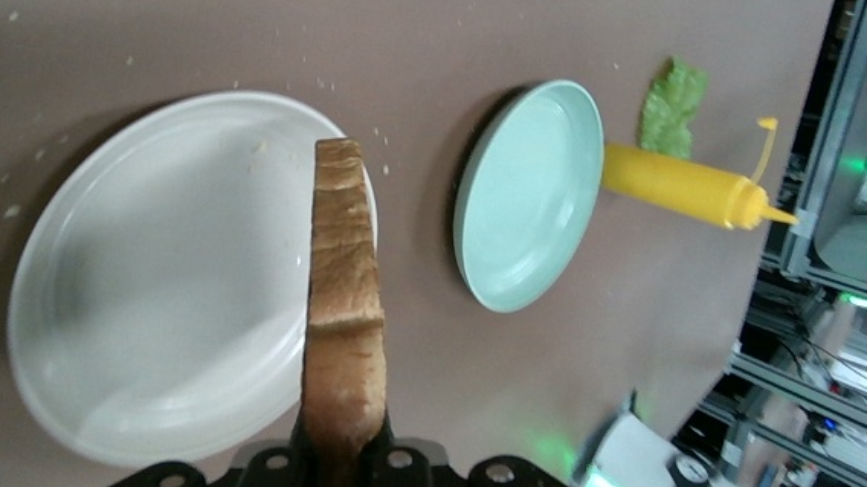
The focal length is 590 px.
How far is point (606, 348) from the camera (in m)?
0.799
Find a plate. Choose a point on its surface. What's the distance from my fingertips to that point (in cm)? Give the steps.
Where the fingertips would meet: at (346, 414), depth ≈ 16.4 cm
Plate: at (159, 303), depth ≈ 29.7 cm
Forward = object depth - fingertip depth = 29.7 - 16.4 = 13.3 cm
Right of the fingertips ≈ -10.3 cm
Down from the fingertips ≈ -0.6 cm
Distance = sqrt(forward^2 + right^2 + down^2) = sqrt(13.3^2 + (-10.3)^2 + (-0.6)^2) = 16.8 cm
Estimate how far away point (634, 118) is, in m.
0.652
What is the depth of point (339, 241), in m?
0.160
